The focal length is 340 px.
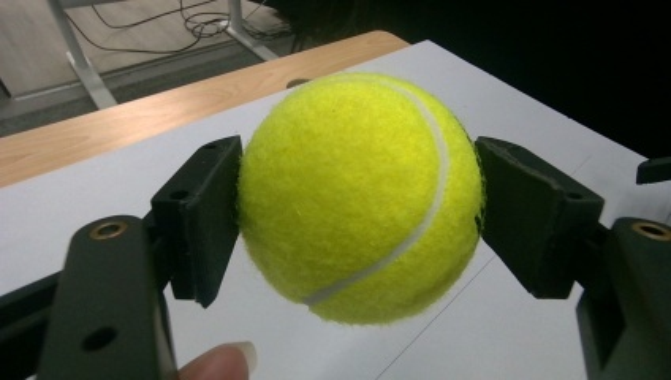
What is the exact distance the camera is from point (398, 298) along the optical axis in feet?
0.273

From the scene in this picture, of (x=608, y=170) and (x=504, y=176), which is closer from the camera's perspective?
(x=504, y=176)

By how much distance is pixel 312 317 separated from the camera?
238 mm

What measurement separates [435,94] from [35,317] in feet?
1.542

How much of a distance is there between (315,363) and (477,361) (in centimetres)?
11.1

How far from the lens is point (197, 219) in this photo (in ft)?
0.248

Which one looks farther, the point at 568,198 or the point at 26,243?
the point at 26,243

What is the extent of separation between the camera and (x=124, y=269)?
0.202 ft

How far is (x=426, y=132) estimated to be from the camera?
8.5cm

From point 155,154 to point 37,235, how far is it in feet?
0.369

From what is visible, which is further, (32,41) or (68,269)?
(32,41)

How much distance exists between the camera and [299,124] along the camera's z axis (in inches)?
3.38

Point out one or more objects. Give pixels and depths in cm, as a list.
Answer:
- tennis ball [360, 197]: 7.8 cm
- white table [508, 333]: 25.0 cm

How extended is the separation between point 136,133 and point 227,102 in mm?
112

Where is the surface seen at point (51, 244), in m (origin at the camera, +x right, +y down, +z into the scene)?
(-0.211, 0.041, 0.253)

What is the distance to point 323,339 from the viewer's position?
0.752 feet

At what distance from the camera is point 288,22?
2.049m

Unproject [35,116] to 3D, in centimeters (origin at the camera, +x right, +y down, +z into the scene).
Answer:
(-113.1, -27.7, 128.9)
